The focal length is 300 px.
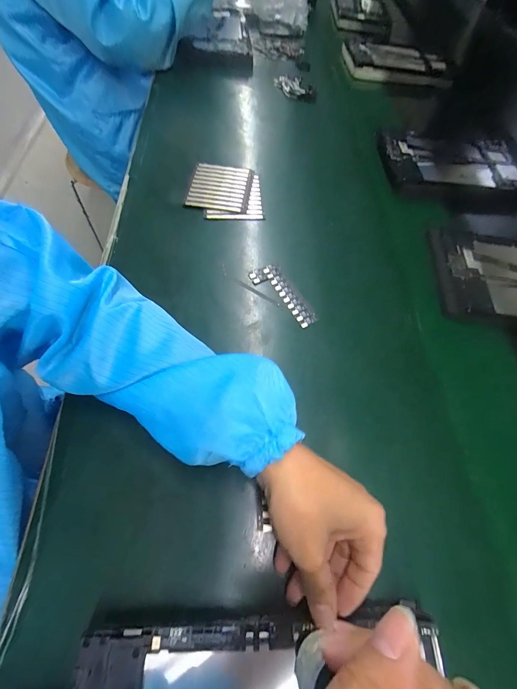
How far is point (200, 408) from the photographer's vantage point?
195 millimetres

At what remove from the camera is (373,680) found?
3.84 inches

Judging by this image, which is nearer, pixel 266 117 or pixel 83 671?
pixel 83 671

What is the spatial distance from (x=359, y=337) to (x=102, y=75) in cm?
74.1

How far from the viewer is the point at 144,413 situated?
22.7cm

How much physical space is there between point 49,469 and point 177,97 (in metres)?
0.78

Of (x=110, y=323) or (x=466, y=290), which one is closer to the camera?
(x=110, y=323)

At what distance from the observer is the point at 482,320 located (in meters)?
0.36

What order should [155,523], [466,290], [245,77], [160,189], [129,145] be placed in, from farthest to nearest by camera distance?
[129,145], [245,77], [160,189], [466,290], [155,523]

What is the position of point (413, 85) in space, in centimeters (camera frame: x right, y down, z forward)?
(39.8, -66.7, 76.1)

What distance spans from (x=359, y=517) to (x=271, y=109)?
2.805ft

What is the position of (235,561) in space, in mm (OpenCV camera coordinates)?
(-19, 176, 240)

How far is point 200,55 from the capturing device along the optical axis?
61.6cm

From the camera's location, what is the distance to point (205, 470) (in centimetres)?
26.5

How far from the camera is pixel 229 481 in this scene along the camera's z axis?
262mm

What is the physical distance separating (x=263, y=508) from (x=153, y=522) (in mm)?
93

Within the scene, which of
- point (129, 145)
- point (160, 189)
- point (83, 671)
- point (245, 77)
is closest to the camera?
point (83, 671)

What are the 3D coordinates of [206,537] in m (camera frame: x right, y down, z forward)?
(-0.043, 0.161, 0.247)

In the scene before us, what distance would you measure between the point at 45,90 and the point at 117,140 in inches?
6.18

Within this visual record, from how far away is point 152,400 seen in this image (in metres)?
0.22

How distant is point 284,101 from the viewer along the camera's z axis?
66.2cm

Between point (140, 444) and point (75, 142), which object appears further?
point (75, 142)

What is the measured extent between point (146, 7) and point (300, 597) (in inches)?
34.03
